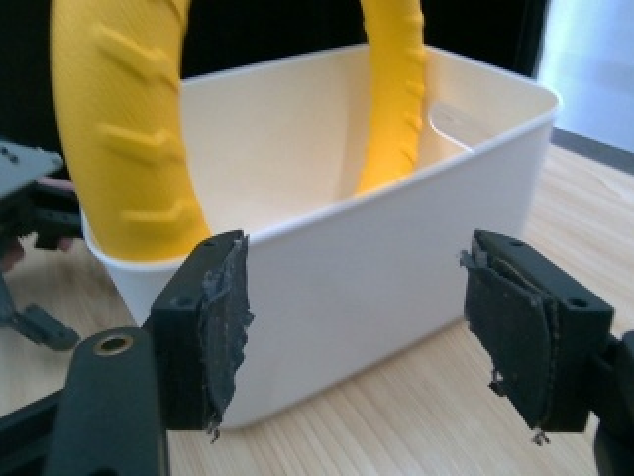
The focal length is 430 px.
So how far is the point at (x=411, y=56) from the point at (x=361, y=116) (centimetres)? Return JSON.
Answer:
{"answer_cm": 7.2}
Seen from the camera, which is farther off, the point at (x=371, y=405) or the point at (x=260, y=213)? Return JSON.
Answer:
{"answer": "point at (x=260, y=213)"}
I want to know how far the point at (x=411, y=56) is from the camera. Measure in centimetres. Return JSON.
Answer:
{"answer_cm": 31.6}
